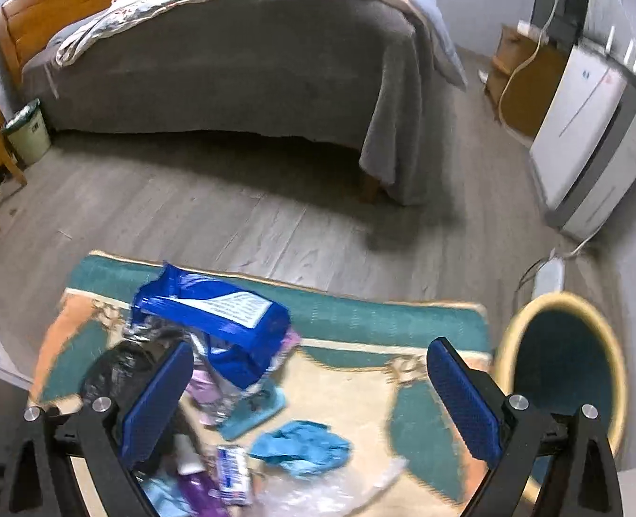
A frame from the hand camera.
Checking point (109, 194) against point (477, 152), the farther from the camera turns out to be point (477, 152).
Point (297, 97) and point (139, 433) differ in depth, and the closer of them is point (139, 433).
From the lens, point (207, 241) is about 24.3 in away.
